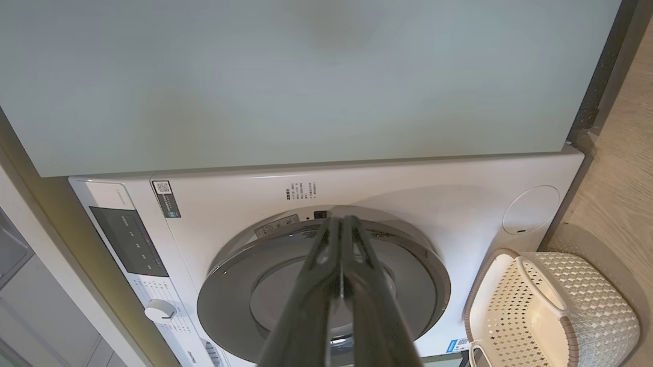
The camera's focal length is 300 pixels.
> Distance from camera: which is greater, pixel 531,172 or pixel 590,309?
pixel 531,172
> is the camera less than 0.17 m away from pixel 109,166
(Y/N)
N
> How far away from the viewer does pixel 313,153 sit?
0.41 m
> distance camera pixel 600,285
0.43 m
> What is the Euclidean distance between pixel 590,309 and pixel 531,172?
0.22 m
> How much distance separates the camera from pixel 405,156?
0.43 m
